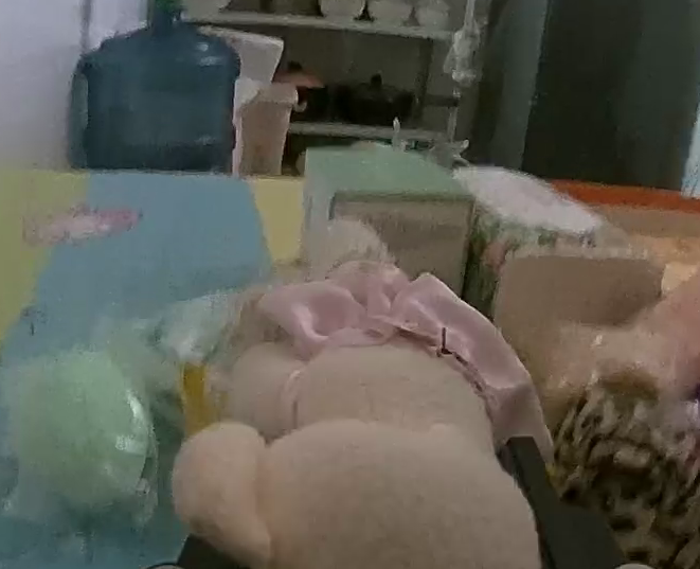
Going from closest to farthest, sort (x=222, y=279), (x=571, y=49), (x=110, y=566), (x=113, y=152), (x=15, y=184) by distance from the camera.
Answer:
(x=110, y=566) < (x=222, y=279) < (x=15, y=184) < (x=113, y=152) < (x=571, y=49)

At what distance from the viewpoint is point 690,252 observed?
0.455 metres

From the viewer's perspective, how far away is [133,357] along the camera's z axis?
0.694 feet

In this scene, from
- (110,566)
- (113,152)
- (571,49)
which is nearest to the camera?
(110,566)

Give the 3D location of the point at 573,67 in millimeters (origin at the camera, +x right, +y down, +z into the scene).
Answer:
(714, -708, 1937)

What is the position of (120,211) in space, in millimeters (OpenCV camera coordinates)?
(-158, -50, 426)

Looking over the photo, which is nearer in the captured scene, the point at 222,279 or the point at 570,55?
the point at 222,279

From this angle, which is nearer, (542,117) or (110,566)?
(110,566)

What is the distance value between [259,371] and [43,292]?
0.800 feet

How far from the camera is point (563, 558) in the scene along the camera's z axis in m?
0.078

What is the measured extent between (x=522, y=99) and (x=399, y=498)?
2.125m

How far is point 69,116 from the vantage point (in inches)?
35.63

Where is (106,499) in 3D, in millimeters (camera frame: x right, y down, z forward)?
(-67, 58, 161)

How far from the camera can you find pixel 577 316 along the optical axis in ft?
0.907

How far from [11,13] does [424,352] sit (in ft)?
2.203

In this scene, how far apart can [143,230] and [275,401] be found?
1.066 feet

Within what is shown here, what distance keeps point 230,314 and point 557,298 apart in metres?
0.138

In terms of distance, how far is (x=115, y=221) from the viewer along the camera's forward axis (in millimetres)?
406

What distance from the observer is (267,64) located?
1.373 meters

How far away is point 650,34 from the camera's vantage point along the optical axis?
191.7 cm

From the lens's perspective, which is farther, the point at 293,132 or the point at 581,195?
the point at 293,132

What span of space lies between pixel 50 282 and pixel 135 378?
153 millimetres

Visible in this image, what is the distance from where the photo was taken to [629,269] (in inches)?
10.67
